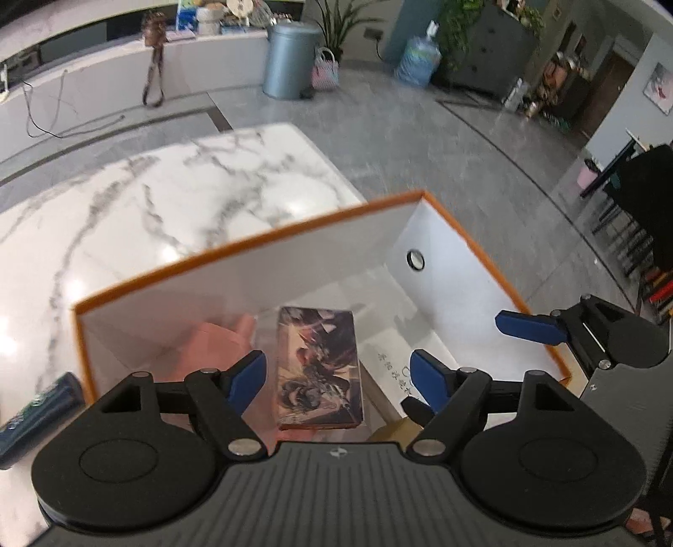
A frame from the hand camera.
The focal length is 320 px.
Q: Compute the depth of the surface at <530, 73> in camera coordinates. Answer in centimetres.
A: around 240.5 centimetres
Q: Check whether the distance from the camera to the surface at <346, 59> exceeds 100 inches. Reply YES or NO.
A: NO
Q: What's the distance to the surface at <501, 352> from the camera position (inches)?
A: around 10.0 inches
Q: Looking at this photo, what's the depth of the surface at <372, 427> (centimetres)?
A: around 23.4 centimetres
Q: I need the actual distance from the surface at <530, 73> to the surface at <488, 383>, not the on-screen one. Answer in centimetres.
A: around 388.5 centimetres
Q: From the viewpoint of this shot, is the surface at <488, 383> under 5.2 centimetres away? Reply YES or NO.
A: NO
